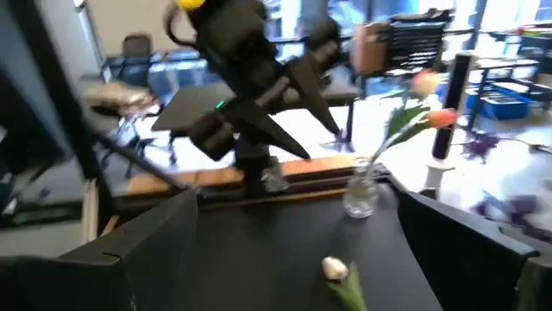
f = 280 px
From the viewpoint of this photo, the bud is 511 mm away.
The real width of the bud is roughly 47 mm.
